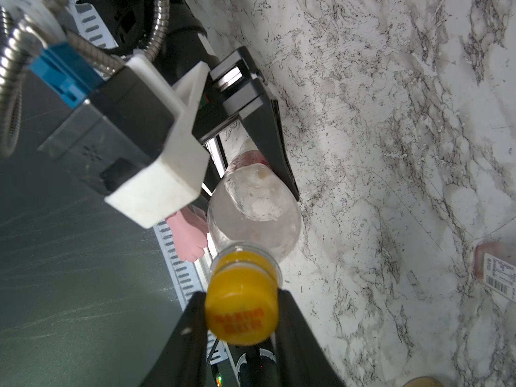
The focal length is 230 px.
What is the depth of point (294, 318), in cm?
7.6
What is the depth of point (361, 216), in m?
0.35
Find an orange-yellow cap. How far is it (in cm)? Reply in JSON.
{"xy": [242, 315], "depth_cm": 7.8}
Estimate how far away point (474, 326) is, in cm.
39.4
